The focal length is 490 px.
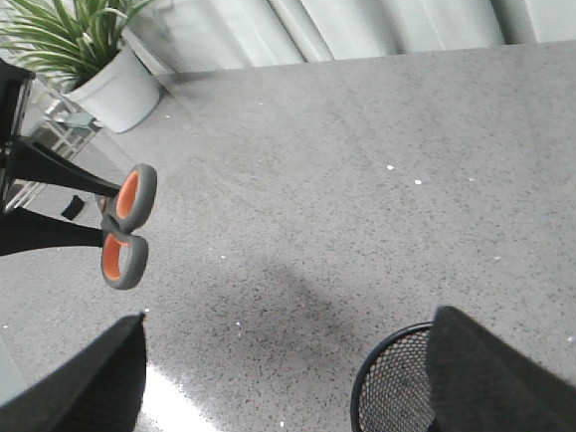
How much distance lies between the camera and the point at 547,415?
0.069 metres

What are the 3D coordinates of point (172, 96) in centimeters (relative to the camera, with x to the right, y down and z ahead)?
(-25.6, -26.6, 108.4)

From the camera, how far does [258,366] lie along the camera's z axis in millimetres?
444

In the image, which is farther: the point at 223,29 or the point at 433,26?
the point at 223,29

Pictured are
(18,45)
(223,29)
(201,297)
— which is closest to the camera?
(201,297)

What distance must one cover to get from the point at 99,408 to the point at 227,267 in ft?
1.582

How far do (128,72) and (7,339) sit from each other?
58.6cm

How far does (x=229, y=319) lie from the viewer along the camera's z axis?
506mm

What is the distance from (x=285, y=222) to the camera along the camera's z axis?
566mm

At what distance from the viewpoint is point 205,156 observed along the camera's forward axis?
79.2cm

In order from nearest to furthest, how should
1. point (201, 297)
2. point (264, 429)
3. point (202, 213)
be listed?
point (264, 429)
point (201, 297)
point (202, 213)

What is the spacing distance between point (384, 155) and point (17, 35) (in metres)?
0.840

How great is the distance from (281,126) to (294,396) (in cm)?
42.8

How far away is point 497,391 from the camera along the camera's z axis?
0.082 metres

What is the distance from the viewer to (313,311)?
1.484 feet

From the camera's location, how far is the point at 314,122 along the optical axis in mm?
679

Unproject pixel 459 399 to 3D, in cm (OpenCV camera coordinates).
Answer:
(3.4, 3.6, 9.8)

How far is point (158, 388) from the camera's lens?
0.493 m

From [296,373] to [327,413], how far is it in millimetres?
49

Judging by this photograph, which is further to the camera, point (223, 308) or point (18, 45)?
point (18, 45)

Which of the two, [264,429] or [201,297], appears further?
[201,297]

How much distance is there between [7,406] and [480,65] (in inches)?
23.27

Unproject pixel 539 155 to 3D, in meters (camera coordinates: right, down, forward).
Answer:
(0.223, -0.053, 0.434)
